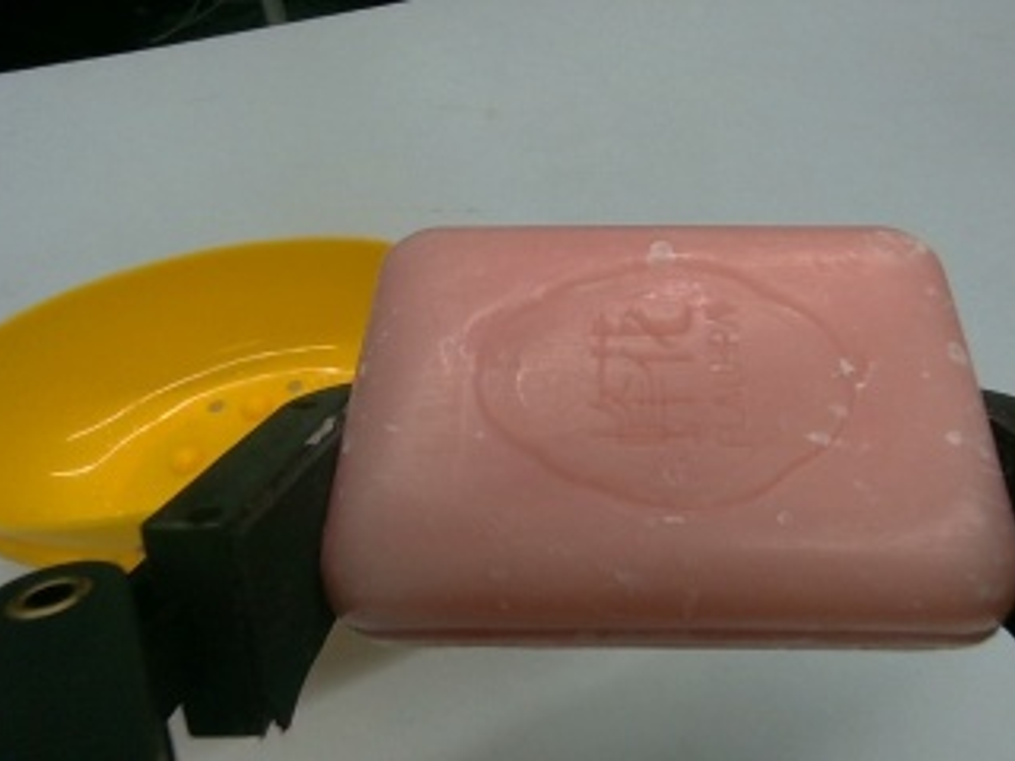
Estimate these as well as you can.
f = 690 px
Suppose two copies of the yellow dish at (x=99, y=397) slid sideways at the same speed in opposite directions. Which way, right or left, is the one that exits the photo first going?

Left.

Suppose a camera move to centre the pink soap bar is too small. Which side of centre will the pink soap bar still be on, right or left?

Right.

